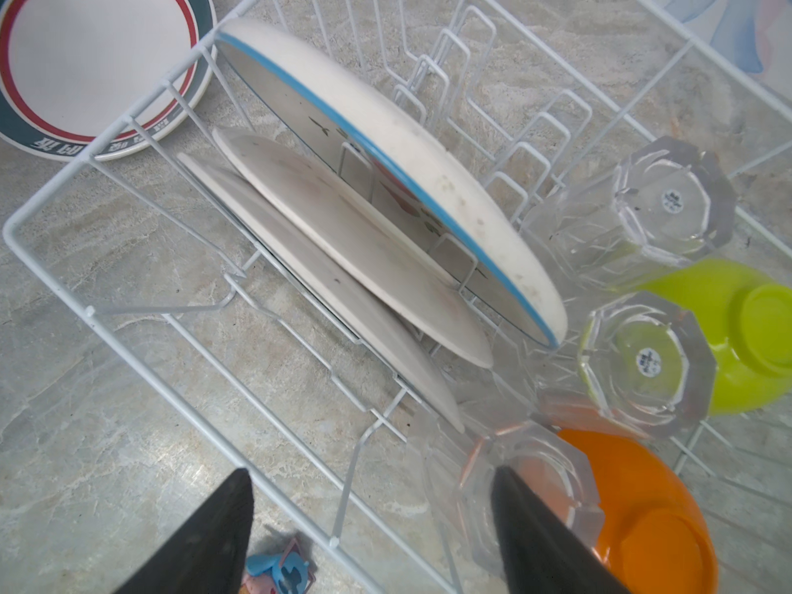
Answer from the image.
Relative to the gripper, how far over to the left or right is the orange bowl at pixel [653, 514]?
Close to 15.7cm to the right.
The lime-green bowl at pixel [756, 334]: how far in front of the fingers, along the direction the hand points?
I'd say 10.6cm.
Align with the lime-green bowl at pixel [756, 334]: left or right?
Hmm, right.
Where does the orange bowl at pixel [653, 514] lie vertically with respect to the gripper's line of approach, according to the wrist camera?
Approximately 9.4cm down.
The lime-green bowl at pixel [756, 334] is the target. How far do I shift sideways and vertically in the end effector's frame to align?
You'd move 23.4cm to the right and 2.1cm down.
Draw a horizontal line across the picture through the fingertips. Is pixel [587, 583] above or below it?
Pixel [587, 583] appears below the fingertips in the picture.
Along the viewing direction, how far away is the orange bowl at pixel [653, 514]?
I'd say 18.2cm.
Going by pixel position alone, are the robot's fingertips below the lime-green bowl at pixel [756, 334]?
Yes.
